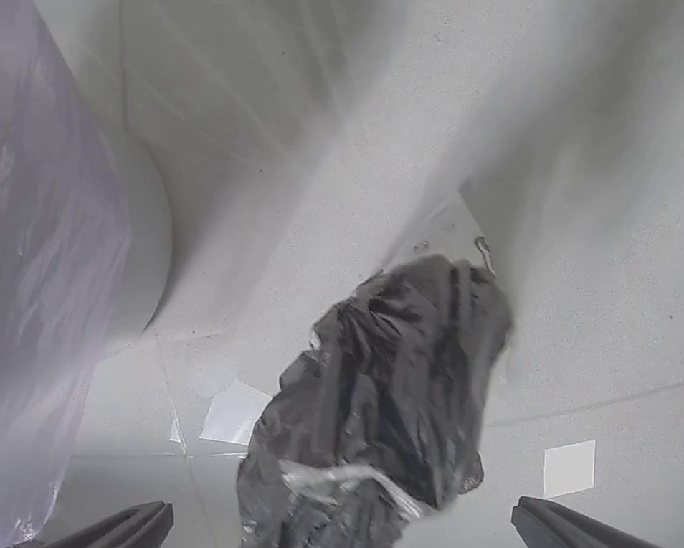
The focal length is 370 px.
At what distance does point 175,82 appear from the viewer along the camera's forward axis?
0.807ft

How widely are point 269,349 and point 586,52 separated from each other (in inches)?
11.82

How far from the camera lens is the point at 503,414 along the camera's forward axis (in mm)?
220

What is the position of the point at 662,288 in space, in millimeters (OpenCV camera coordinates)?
(220, 4, 208)

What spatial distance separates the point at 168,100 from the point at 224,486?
287 mm

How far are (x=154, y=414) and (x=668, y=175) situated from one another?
0.41m

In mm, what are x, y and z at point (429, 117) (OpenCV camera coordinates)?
(55, -99, 226)

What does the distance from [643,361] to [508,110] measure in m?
0.19

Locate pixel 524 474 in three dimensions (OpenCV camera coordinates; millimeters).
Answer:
(127, 135, 217)

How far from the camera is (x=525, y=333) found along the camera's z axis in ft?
0.72

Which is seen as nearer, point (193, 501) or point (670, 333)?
point (670, 333)

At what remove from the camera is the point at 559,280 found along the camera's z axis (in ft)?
0.71

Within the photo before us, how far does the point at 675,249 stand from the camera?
20.7cm

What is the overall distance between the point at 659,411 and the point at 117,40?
50.4 centimetres

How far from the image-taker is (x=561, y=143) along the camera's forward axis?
0.22 meters

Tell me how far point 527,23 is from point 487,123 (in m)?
0.09

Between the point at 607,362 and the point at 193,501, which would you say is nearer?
the point at 607,362

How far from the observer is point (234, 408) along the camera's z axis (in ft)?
0.79

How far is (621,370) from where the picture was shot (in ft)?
0.69

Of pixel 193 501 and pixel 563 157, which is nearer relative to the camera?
pixel 563 157

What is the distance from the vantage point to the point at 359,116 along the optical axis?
0.23 m
